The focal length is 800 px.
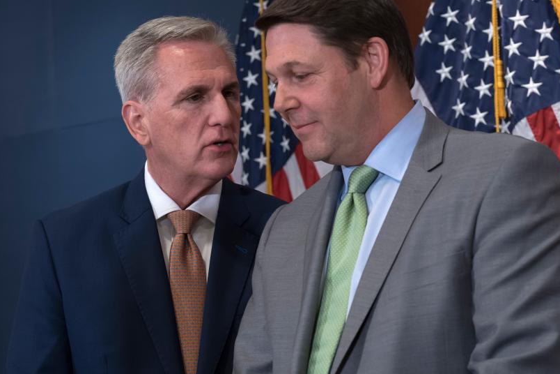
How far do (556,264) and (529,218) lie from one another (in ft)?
0.29

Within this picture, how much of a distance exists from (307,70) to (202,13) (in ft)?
8.41

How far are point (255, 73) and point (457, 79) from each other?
1015 millimetres

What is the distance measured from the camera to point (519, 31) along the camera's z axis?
287 centimetres

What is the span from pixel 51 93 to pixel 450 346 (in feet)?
11.6

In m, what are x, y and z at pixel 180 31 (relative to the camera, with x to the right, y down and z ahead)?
(-0.27, -0.42, 2.15)

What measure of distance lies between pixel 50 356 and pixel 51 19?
291 cm

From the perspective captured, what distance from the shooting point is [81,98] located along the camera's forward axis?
4.34m

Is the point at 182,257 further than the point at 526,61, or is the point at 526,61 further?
the point at 526,61

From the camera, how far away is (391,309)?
4.60 feet

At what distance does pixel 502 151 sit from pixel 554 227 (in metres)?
0.16

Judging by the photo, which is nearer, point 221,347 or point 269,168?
point 221,347

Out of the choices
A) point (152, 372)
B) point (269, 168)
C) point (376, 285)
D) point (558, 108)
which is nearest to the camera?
point (376, 285)

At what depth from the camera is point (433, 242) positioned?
4.63 ft

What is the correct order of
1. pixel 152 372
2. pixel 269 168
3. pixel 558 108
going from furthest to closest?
pixel 269 168 → pixel 558 108 → pixel 152 372

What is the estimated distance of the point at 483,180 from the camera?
1404mm

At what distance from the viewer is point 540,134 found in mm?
2822

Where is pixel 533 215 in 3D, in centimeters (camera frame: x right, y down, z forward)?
(42, 5, 134)

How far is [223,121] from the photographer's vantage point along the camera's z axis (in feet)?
6.75

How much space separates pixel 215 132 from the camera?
2074 mm

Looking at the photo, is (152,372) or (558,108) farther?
(558,108)

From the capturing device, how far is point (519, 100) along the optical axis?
2.87 m

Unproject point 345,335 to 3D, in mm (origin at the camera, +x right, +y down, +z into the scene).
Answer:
(118, 270, 1451)
